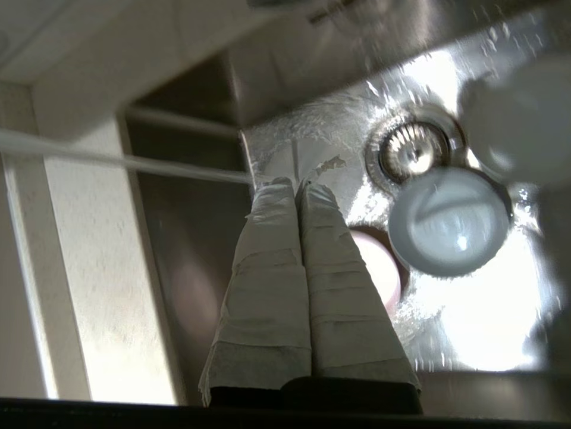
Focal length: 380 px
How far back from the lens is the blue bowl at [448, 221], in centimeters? approximately 46.7 cm
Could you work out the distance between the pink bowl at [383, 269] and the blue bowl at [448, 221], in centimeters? approximately 9.7 cm
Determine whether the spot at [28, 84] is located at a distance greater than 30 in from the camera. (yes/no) no
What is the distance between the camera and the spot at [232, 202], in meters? approximately 0.557 m
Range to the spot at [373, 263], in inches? approximately 20.2 in
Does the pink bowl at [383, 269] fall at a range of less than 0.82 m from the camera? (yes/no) yes
